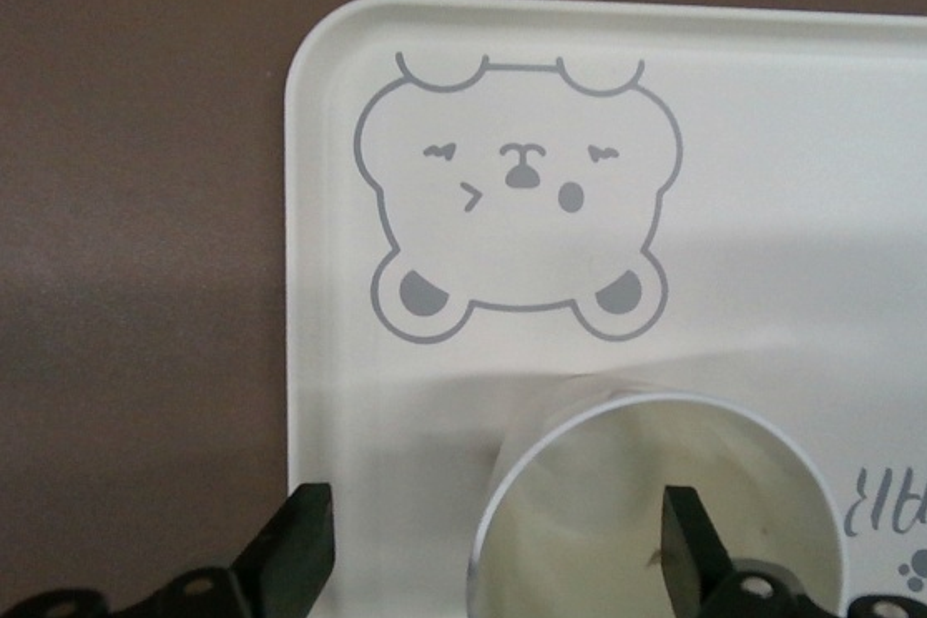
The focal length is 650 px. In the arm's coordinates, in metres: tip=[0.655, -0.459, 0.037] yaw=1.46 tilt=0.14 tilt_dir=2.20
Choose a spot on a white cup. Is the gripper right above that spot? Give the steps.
White cup: at (567, 583)
Going straight down, the gripper lands at: (496, 528)
Error right in the image: about 0.021 m
Error up in the image: about -0.026 m
Image right, in the arm's axes = (cos(yaw), sin(yaw)) = (cos(1.46), sin(1.46)) = (0.111, 0.994)
Image up, in the arm's axes = (-sin(yaw), cos(yaw)) = (-0.994, 0.111)
Move = error right * image right + error up * image up = 0.021 * (0.111, 0.994) + (-0.026) * (-0.994, 0.111) = (0.028, 0.018) m
Goal = tip + move = (0.655, -0.459) + (0.028, 0.018) = (0.683, -0.441) m
Distance to move = sqrt(0.028^2 + 0.018^2) = 0.033 m
Lined up (within 0.02 m)? 0.033 >= 0.02, so no
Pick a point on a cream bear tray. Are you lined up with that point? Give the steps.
Cream bear tray: at (788, 215)
Going straight down, the gripper lands at: (496, 528)
Error right in the image: about 0.100 m
Error up in the image: about 0.084 m
Image right, in the arm's axes = (cos(yaw), sin(yaw)) = (cos(1.46), sin(1.46)) = (0.111, 0.994)
Image up, in the arm's axes = (-sin(yaw), cos(yaw)) = (-0.994, 0.111)
Move = error right * image right + error up * image up = 0.100 * (0.111, 0.994) + 0.084 * (-0.994, 0.111) = (-0.072, 0.109) m
Goal = tip + move = (0.655, -0.459) + (-0.072, 0.109) = (0.583, -0.350) m
Distance to move = sqrt((-0.072)^2 + 0.109^2) = 0.131 m
Lined up (within 0.02 m)? 0.131 >= 0.02, so no
